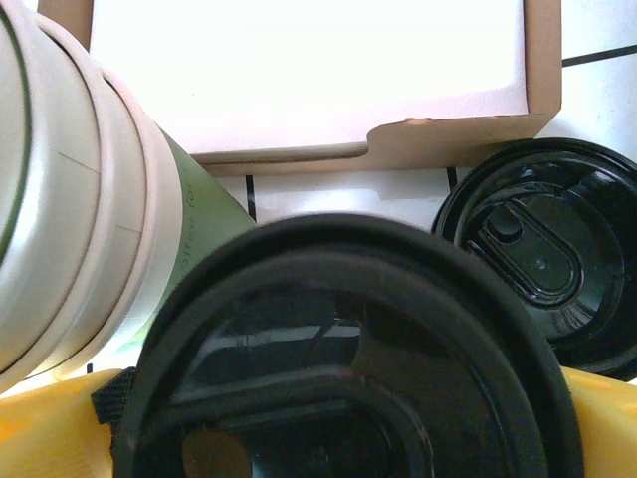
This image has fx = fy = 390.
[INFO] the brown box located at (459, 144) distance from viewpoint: 16.1 centimeters
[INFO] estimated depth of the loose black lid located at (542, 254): 15.7 centimeters
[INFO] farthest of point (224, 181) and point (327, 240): Point (224, 181)
